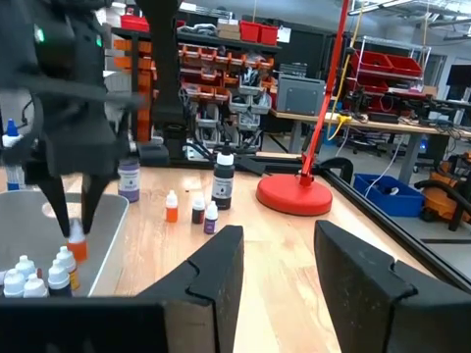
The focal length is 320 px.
Determine if the white cap at [34, 284] sits right or left of the black-labelled bottle at [224, 167] in the picture. -> left
The orange-bodied bottle at [78, 244] is the destination. Which way should the small orange bottle at [172, 197] be pushed: left or right? -> left
Starting from the small orange bottle at [172, 197], which way in the image do you go to reach the white cap at [34, 284]: up or down? -> down
The small orange bottle at [172, 197] is fixed in place. Closer to the camera or farther from it: which way does the white cap at [34, 284] have to go to reach it? -> farther
i need to know: does the black-labelled bottle at [224, 167] go farther from the camera or closer to the camera when it's moved to the white cap at [34, 284]? -> closer
Toward the white cap at [34, 284], does the black-labelled bottle at [224, 167] need to move up or down in the image? -> down
For the gripper to avoid the orange-bodied bottle at [78, 244], is the correct image-space direction down or up? -> up
The small orange bottle at [172, 197] doesn't move, so does the orange-bodied bottle at [78, 244] have to travel farther from the camera or closer to the camera to get to it? -> farther
